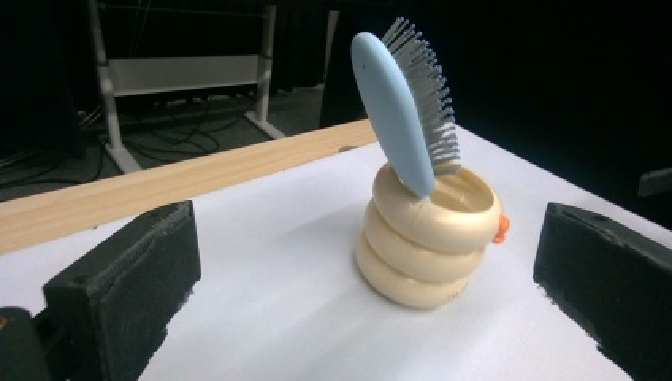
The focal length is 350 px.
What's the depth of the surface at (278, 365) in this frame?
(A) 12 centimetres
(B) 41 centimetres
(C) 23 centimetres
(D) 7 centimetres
C
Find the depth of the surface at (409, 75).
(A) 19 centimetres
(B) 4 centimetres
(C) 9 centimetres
A
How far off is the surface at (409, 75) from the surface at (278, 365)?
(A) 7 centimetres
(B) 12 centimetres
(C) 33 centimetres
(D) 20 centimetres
D
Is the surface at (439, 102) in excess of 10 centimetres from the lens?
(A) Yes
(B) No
A
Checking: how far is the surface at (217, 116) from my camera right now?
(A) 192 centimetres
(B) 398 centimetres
A
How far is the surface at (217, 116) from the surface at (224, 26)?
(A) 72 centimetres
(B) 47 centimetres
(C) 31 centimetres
B
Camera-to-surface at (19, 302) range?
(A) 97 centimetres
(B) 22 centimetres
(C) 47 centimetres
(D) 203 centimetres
B
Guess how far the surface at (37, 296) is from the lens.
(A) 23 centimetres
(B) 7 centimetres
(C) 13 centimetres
A
